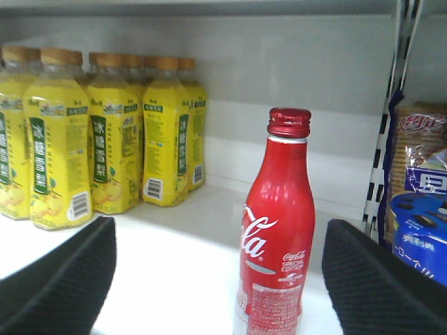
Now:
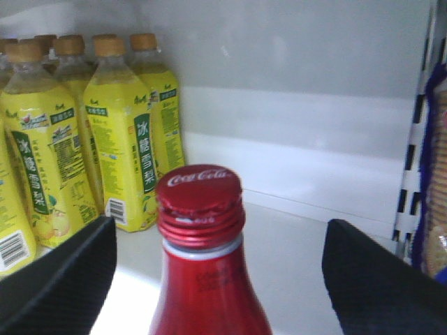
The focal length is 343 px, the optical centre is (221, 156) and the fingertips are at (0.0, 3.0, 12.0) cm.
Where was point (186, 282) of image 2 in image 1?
[282, 154]
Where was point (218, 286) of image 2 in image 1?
[296, 158]
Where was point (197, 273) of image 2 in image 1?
[288, 150]
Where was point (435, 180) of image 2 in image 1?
[394, 164]
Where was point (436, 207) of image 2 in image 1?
[394, 182]
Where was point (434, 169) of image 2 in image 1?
[393, 158]
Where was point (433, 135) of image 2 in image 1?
[393, 136]
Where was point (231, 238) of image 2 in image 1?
[304, 135]
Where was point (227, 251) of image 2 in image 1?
[302, 141]
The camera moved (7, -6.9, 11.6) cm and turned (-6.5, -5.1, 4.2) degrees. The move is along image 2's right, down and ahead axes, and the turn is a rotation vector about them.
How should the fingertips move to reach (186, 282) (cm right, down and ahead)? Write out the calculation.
In image 1: (282, 154)
Lens distortion: small
Corrected for the turn = (282, 154) rotated by (6.5, 5.1, -4.2) degrees = (313, 109)
Disparity in y = 109 − 282 = -173 px
Pixels from centre = 109 − 156 = -47 px
Depth = (focal length × move down − pixels from centre × move ahead) / disparity = (343 × (-6.9) − (-47) × 11.6) / (-173) = (-2366.7 − (-545.2)) / (-173) = -1821.5 / (-173) = 10.5 cm
Right of the camera = (x − centre x) × depth / focal length = (186 − 221) × 10.5 / 343 = -1.1 cm
Down from the camera = (y − centre y) × depth / focal length = (282 − 156) × 10.5 / 343 = 3.9 cm
Offset = (right, down, depth) − fingertips = (-1.1, 3.9, 10.5) − (0.0, 3.0, 12.0) = (-1.1, 0.9, -1.5) cm
Would the fingertips close on that exact spot? yes
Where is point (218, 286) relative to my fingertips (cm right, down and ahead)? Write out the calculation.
In image 1: (296, 158)
Lens distortion: small
Corrected for the turn = (296, 158) rotated by (6.5, 5.1, -4.2) degrees = (328, 112)
Disparity in y = 112 − 286 = -174 px
Pixels from centre = 112 − 156 = -44 px
Depth = (focal length × move down − pixels from centre × move ahead) / disparity = (343 × (-6.9) − (-44) × 11.6) / (-174) = (-2366.7 − (-510.4)) / (-174) = -1856.3 / (-174) = 10.7 cm
Right of the camera = (x − centre x) × depth / focal length = (218 − 221) × 10.7 / 343 = -0.1 cm
Down from the camera = (y − centre y) × depth / focal length = (286 − 156) × 10.7 / 343 = 4.1 cm
Offset = (right, down, depth) − fingertips = (-0.1, 4.1, 10.7) − (0.0, 3.0, 12.0) = (-0.1, 1.1, -1.3) cm
Would the fingertips close on that exact spot? yes
